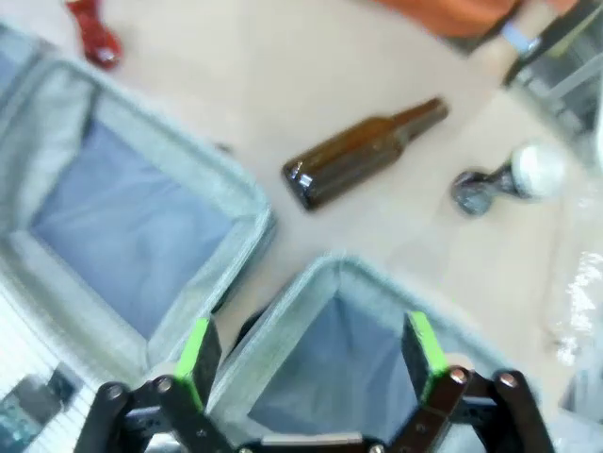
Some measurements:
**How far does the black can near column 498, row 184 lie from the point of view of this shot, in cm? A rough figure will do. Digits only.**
27

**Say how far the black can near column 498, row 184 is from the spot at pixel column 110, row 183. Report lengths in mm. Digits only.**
393

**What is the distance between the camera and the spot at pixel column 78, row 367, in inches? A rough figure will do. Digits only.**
9

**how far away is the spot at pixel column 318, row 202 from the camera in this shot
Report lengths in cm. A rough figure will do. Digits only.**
31

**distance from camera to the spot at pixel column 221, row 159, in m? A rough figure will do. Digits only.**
0.24

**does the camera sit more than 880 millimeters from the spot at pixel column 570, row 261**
no

